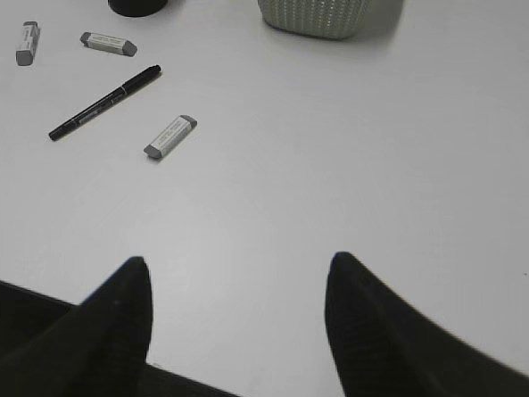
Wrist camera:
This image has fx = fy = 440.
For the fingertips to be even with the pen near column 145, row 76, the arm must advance 15.3in.
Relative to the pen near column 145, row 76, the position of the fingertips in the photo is lower.
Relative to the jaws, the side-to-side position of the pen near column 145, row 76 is 3.7in to the left.
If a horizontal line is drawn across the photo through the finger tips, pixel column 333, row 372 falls below it.
